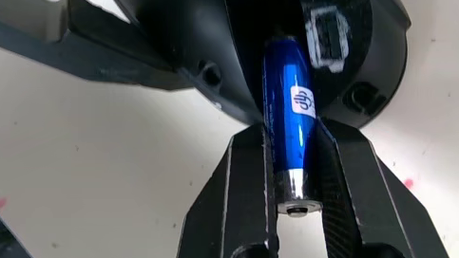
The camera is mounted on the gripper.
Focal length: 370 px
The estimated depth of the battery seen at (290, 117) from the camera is 9 cm.
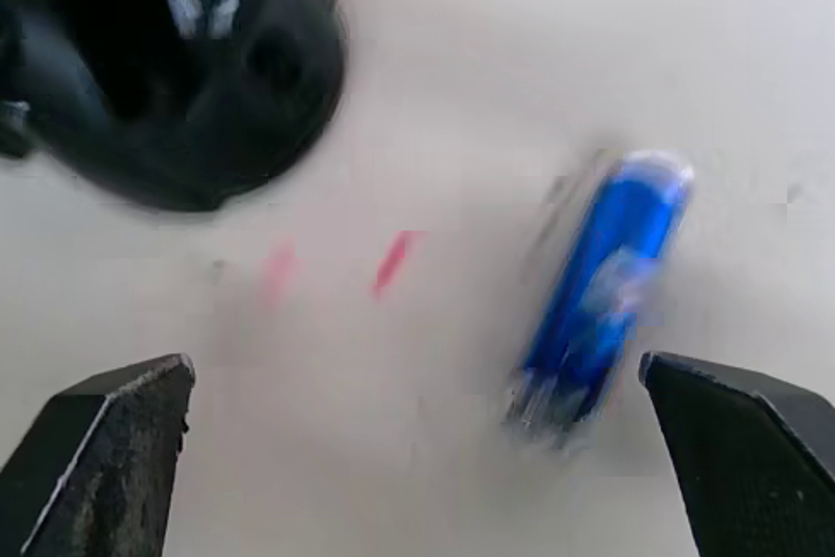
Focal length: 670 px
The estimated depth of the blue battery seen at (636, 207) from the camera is 11 cm.
